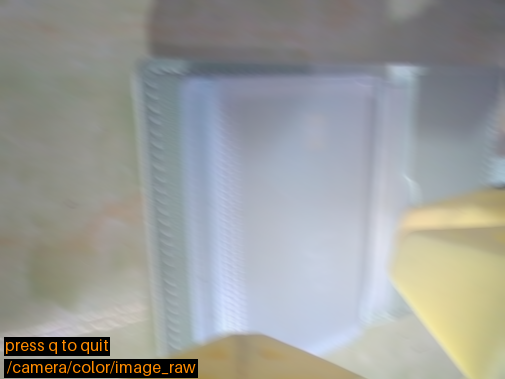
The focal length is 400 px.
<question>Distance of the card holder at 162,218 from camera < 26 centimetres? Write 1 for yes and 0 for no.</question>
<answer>1</answer>
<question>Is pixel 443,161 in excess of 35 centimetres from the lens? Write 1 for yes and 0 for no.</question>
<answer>0</answer>
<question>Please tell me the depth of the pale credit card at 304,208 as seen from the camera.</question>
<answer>The depth is 12.5 centimetres.</answer>
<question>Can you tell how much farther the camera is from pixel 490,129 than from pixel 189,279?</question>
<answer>Looks like 6.7 centimetres.</answer>
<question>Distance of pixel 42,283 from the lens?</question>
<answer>I'd estimate 9.9 centimetres.</answer>
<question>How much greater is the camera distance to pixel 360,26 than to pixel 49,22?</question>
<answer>About 4.9 centimetres further away.</answer>
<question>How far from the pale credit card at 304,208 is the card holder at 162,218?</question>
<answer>Around 4.5 centimetres.</answer>
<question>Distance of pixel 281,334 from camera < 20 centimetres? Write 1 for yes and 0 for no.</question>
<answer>1</answer>
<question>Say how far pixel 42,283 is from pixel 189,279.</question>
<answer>3.8 centimetres or so.</answer>
